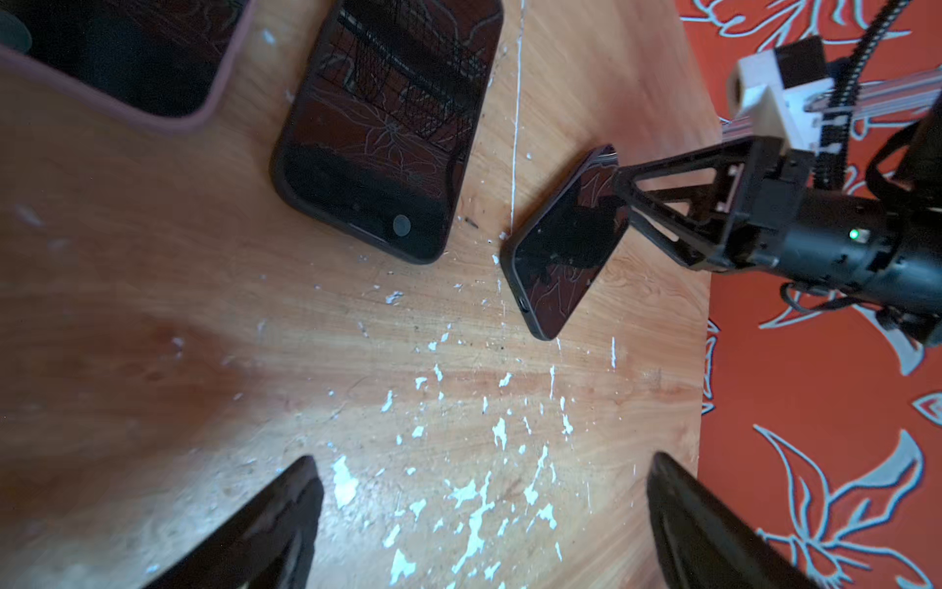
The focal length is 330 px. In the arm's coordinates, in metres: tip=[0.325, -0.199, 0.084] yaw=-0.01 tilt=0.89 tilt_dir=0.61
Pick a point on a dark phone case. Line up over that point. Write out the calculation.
Dark phone case: at (302, 205)
Going straight down, the gripper lands at: (362, 410)
Offset right in the image ≈ -0.028 m
Offset up in the image ≈ 0.076 m
Image right, in the arm's axes = (cos(yaw), sin(yaw)) = (cos(-0.01), sin(-0.01)) = (1.000, -0.010)
Image up, in the arm's axes = (-sin(yaw), cos(yaw)) = (0.010, 1.000)
Move = offset right × image right + offset up × image up = -0.028 × (1.000, -0.010) + 0.076 × (0.010, 1.000) = (-0.027, 0.076) m
Target = tip + move = (0.325, -0.199) + (-0.027, 0.076) = (0.298, -0.123) m
Distance to move = √((-0.027)² + 0.076²) = 0.081 m
Already lined up (within 0.02 m)? 0.081 ≥ 0.02, so no
